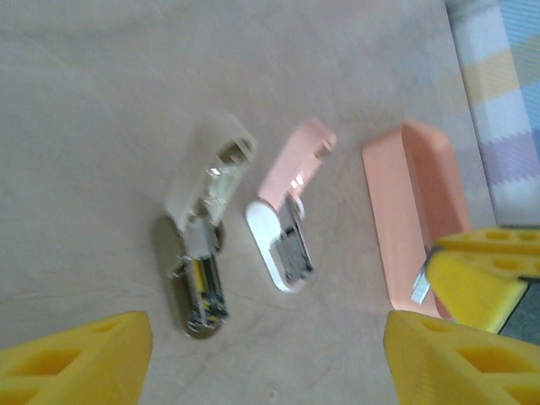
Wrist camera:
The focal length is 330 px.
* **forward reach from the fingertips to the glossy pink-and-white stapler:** 0.101 m
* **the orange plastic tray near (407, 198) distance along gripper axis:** 0.185 m
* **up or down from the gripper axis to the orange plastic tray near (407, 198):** down
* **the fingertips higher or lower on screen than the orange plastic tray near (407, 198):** lower
